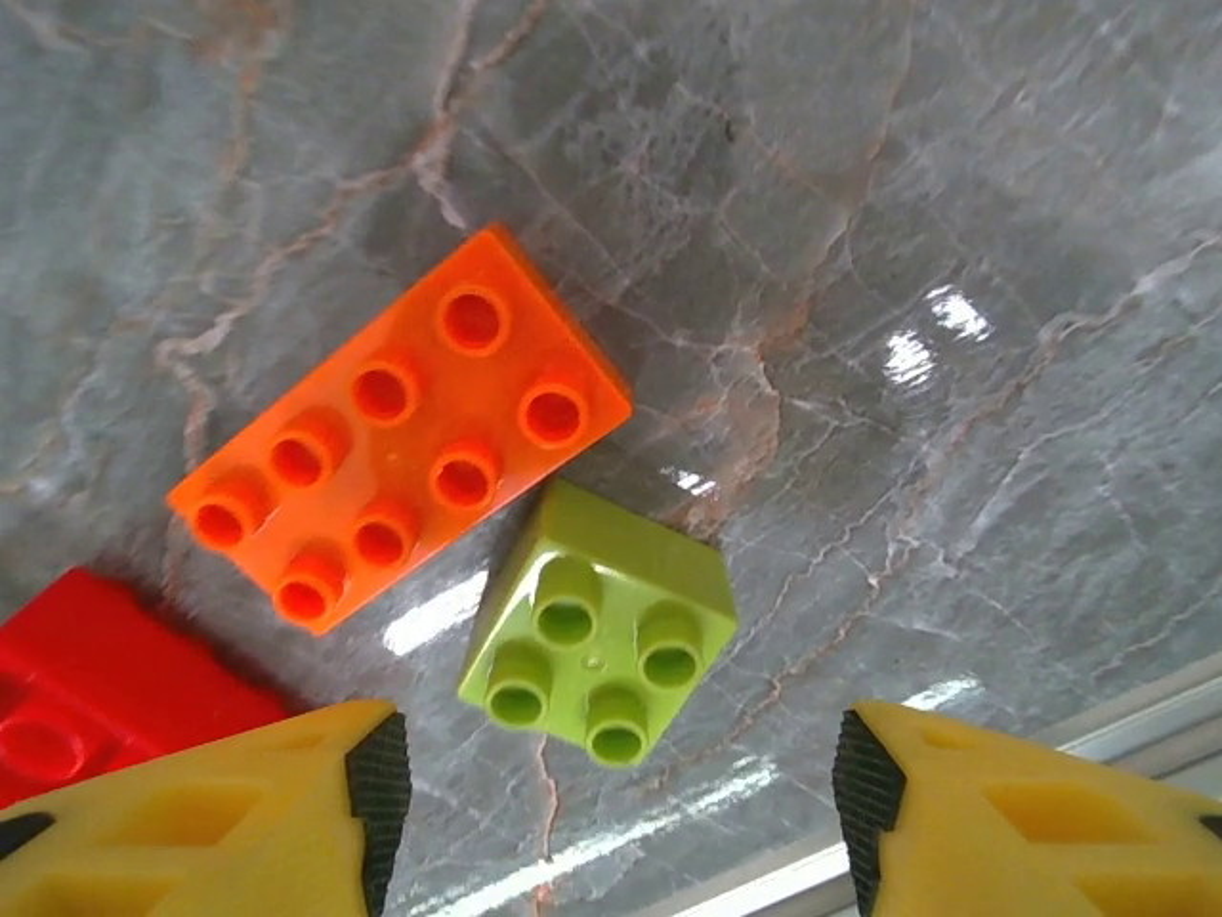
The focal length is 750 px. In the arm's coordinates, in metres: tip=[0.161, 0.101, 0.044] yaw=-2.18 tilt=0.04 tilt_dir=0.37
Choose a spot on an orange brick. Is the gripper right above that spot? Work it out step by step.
Orange brick: at (401, 453)
Where the gripper would land: (625, 655)
Error right in the image ≈ -0.032 m
Error up in the image ≈ 0.027 m
Image right, in the arm's axes = (cos(yaw), sin(yaw)) = (cos(-2.18), sin(-2.18)) = (-0.572, -0.820)
Image up, in the arm's axes = (-sin(yaw), cos(yaw)) = (0.820, -0.572)
Move = error right × image right + error up × image up = -0.032 × (-0.572, -0.820) + 0.027 × (0.820, -0.572) = (0.040, 0.011) m
Goal = tip + move = (0.161, 0.101) + (0.040, 0.011) = (0.201, 0.112) m
Distance to move = √(0.040² + 0.011²) = 0.041 m
Lined up (within 0.02 m)? 0.041 ≥ 0.02, so no
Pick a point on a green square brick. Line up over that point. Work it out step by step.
Green square brick: at (598, 623)
Where the gripper would land: (625, 655)
Error right in the image ≈ -0.004 m
Error up in the image ≈ 0.009 m
Image right, in the arm's axes = (cos(yaw), sin(yaw)) = (cos(-2.18), sin(-2.18)) = (-0.572, -0.820)
Image up, in the arm's axes = (-sin(yaw), cos(yaw)) = (0.820, -0.572)
Move = error right × image right + error up × image up = -0.004 × (-0.572, -0.820) + 0.009 × (0.820, -0.572) = (0.010, -0.002) m
Goal = tip + move = (0.161, 0.101) + (0.010, -0.002) = (0.171, 0.099) m
Distance to move = √(0.010² + (-0.002)²) = 0.010 m
Lined up before the move (within 0.02 m)? 0.010 < 0.02, so yes
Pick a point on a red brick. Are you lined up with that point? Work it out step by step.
Red brick: at (79, 690)
Where the gripper would land: (625, 655)
Error right in the image ≈ -0.079 m
Error up in the image ≈ -0.004 m
Image right, in the arm's axes = (cos(yaw), sin(yaw)) = (cos(-2.18), sin(-2.18)) = (-0.572, -0.820)
Image up, in the arm's axes = (-sin(yaw), cos(yaw)) = (0.820, -0.572)
Move = error right × image right + error up × image up = -0.079 × (-0.572, -0.820) + (-0.004) × (0.820, -0.572) = (0.042, 0.067) m
Goal = tip + move = (0.161, 0.101) + (0.042, 0.067) = (0.203, 0.168) m
Distance to move = √(0.042² + 0.067²) = 0.079 m
Lined up (within 0.02 m)? 0.079 ≥ 0.02, so no
